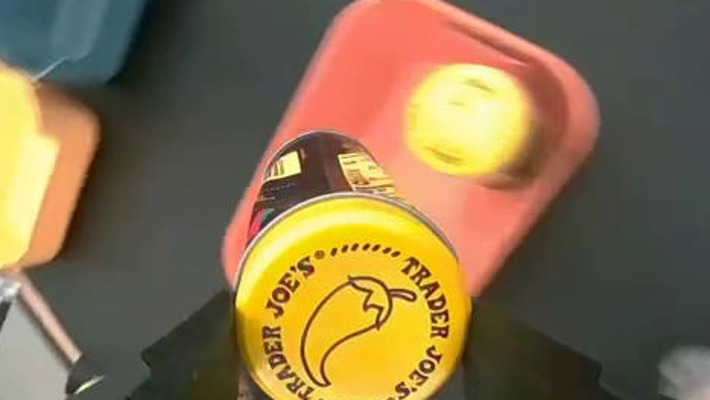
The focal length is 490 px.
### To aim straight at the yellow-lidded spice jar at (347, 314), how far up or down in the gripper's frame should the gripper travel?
Up by 6mm

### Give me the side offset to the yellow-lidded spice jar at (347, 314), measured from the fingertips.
Left by 4mm

